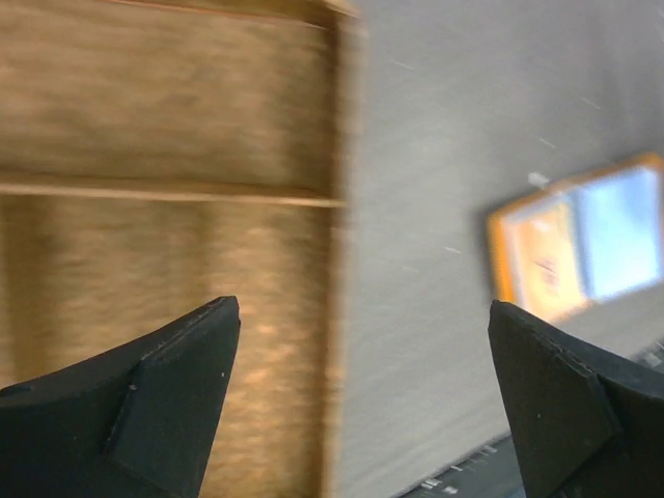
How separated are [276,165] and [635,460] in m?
0.252

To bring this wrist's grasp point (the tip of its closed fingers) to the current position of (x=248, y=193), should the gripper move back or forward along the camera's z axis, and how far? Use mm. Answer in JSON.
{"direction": "forward", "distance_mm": 103}

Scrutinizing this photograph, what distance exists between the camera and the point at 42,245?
27.4 cm

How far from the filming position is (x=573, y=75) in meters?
0.306

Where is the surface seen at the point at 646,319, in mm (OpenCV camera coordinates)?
(276, 61, 367)

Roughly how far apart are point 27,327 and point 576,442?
12.00 inches

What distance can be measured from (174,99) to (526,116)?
23.3 centimetres

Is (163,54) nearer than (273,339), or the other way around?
(163,54)

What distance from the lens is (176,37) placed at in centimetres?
26.2

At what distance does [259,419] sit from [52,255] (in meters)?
0.171

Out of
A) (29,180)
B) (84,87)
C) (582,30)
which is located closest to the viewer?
(29,180)

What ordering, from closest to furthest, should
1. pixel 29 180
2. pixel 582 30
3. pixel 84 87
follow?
pixel 29 180 < pixel 84 87 < pixel 582 30

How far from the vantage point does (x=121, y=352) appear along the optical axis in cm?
10.0

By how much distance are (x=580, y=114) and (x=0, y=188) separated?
1.158ft

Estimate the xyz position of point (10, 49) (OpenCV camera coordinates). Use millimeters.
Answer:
(-170, -106, 252)

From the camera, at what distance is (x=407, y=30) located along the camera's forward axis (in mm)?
282

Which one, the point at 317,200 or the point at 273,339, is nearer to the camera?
the point at 317,200

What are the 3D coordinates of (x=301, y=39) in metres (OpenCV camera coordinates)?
(-0.018, -0.126, 0.273)

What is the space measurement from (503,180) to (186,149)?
215 mm

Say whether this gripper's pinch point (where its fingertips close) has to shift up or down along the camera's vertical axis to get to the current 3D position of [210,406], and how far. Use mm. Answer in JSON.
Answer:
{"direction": "down", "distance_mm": 23}

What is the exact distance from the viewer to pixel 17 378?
288 mm

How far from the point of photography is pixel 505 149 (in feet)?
1.020

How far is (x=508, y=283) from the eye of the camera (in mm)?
323

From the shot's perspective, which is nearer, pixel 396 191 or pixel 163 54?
pixel 163 54

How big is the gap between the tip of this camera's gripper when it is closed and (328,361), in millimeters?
161

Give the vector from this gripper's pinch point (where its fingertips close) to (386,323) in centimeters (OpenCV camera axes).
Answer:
(3.1, 3.6, 17.8)

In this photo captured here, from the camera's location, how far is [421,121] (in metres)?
0.297
